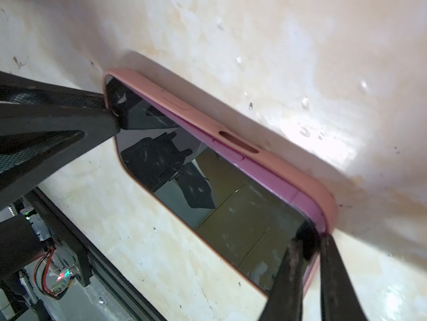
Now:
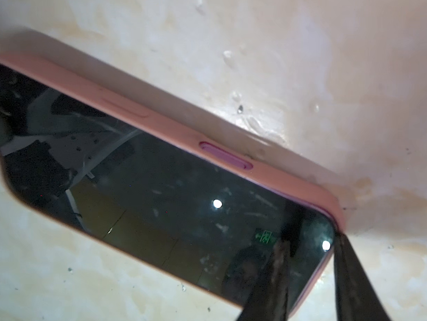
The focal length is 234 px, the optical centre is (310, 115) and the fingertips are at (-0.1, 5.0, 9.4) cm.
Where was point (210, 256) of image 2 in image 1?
[229, 234]
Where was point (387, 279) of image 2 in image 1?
[391, 291]
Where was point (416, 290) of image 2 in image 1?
[425, 312]
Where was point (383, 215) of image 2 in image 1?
[378, 217]
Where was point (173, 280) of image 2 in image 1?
[210, 251]
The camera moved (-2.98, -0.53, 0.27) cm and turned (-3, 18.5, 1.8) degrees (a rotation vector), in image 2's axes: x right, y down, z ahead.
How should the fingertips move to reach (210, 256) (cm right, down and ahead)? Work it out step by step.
Same point in image 1: (229, 234)
Lens distortion: small
Corrected for the turn = (229, 234) rotated by (3, -18.5, -1.8) degrees = (139, 243)
Disparity in x = 139 - 210 = -71 px
Pixels from centre = 139 - 310 = -171 px
Depth = (focal length * move right - pixels from centre * move ahead) / disparity = (234 * (-2.98) - (-171) * 0.27) / (-71) = (-697.32 - (-46.17)) / (-71) = -651.15 / (-71) = 9.2 cm
Right of the camera ~ -3.9 cm
Down from the camera ~ 5.2 cm
From the fingertips = (right, down, depth) - fingertips = (-3.9, 5.2, 9.2) - (-0.1, 5.0, 9.4) = (-3.8, 0.2, -0.2) cm
Between the fingers? maybe
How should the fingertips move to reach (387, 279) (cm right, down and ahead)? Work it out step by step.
Same point in image 1: (391, 291)
Lens distortion: small
Corrected for the turn = (391, 291) rotated by (3, -18.5, -1.8) degrees = (316, 262)
Disparity in x = 316 - 387 = -71 px
Pixels from centre = 316 - 310 = 6 px
Depth = (focal length * move right - pixels from centre * move ahead) / disparity = (234 * (-2.98) - 6 * 0.27) / (-71) = (-697.32 - 1.62) / (-71) = -698.94 / (-71) = 9.8 cm
Right of the camera ~ 3.3 cm
Down from the camera ~ 6.5 cm
From the fingertips = (right, down, depth) - fingertips = (3.3, 6.5, 9.8) - (-0.1, 5.0, 9.4) = (3.4, 1.5, 0.4) cm
Between the fingers? maybe
